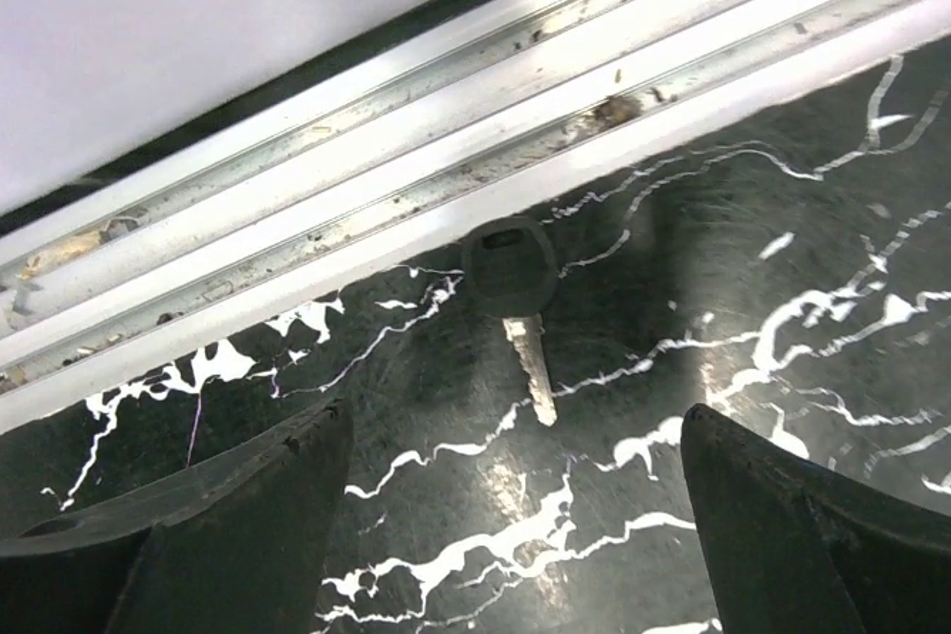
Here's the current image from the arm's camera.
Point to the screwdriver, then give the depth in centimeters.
no screwdriver in view
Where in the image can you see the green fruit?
not in this picture
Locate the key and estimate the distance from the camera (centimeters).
517,302, 18.0 cm
